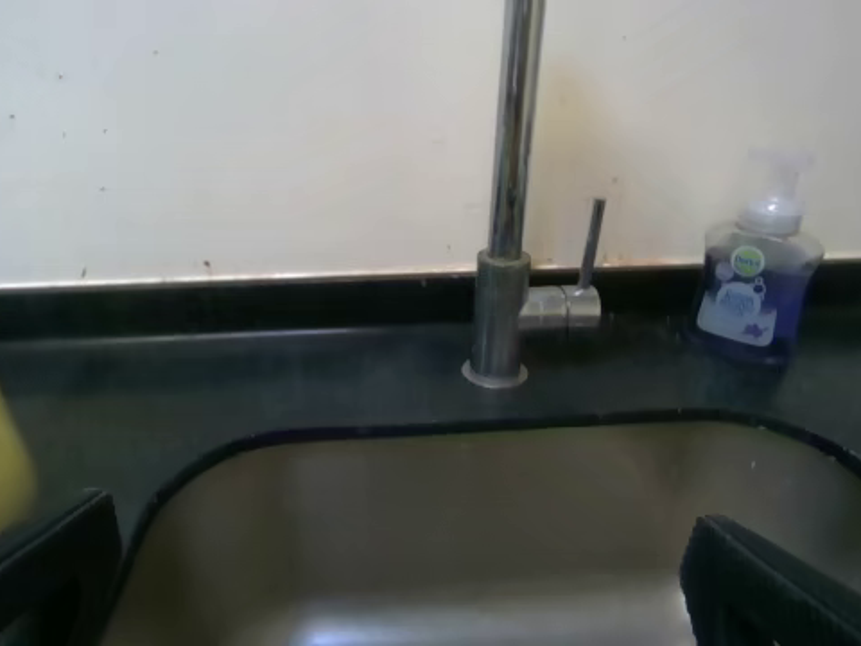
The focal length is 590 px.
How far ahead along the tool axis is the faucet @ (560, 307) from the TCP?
Estimated 30.5 cm.
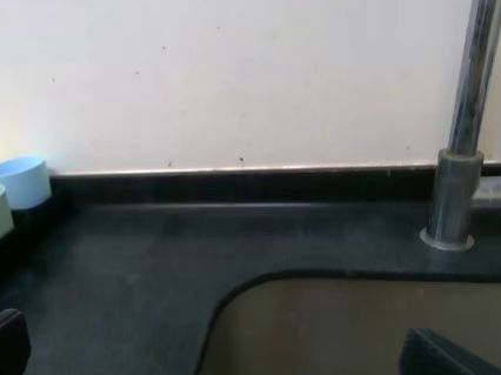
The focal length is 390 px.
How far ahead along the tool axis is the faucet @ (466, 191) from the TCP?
Estimated 25.2 cm.
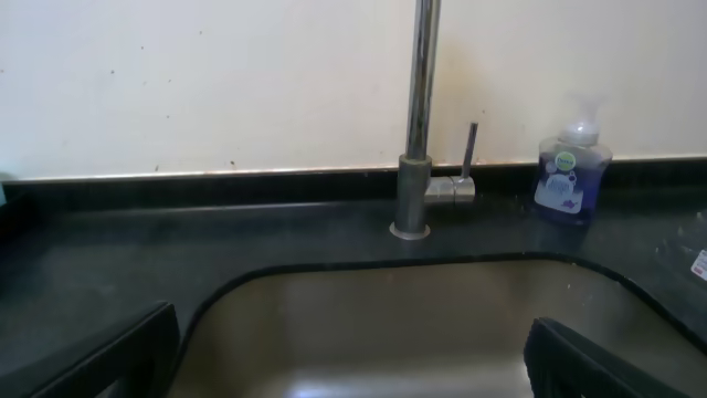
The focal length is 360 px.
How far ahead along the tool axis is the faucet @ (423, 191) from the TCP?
Estimated 29.4 cm.
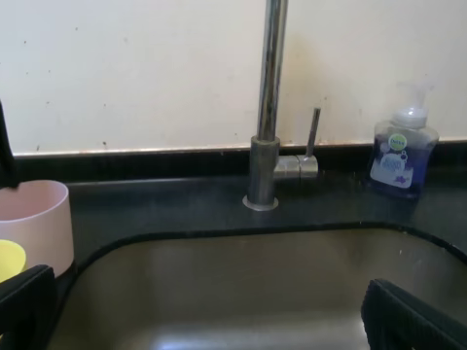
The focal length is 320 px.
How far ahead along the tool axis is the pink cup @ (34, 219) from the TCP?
Estimated 15.2 cm.
